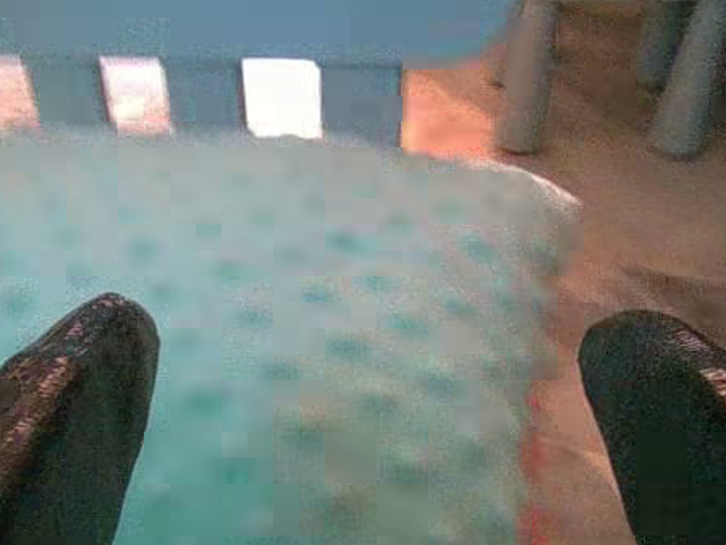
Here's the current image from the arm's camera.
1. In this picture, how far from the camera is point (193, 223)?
Maybe 0.192 m.
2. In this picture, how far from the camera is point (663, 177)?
Maybe 1.020 m.
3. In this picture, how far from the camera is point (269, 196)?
Maybe 0.206 m.
